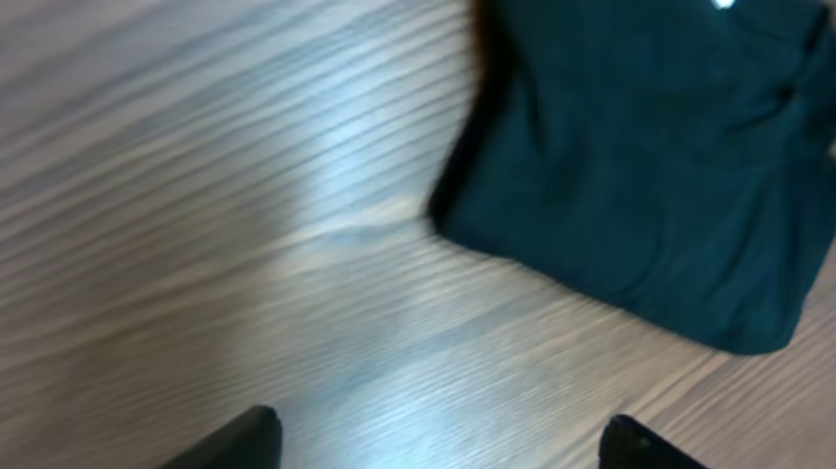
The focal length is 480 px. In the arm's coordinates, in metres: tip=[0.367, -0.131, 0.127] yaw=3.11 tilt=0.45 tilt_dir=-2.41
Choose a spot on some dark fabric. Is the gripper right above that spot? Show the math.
Dark fabric: at (642, 176)
Where the gripper would land: (346, 293)
Offset right in the image ≈ 0.163 m
Offset up in the image ≈ 0.057 m
Image right, in the arm's axes = (cos(yaw), sin(yaw)) = (cos(3.11), sin(3.11)) = (-1.000, 0.032)
Image up, in the arm's axes = (-sin(yaw), cos(yaw)) = (-0.032, -1.000)
Move = offset right · image right + offset up · image up = 0.163 · (-1.000, 0.032) + 0.057 · (-0.032, -1.000) = (-0.165, -0.052) m
New position = tip + move = (0.367, -0.131) + (-0.165, -0.052) = (0.202, -0.183) m
Distance to move = √((-0.165)² + (-0.052)²) = 0.173 m
Lined up (within 0.02 m)? 0.173 ≥ 0.02, so no
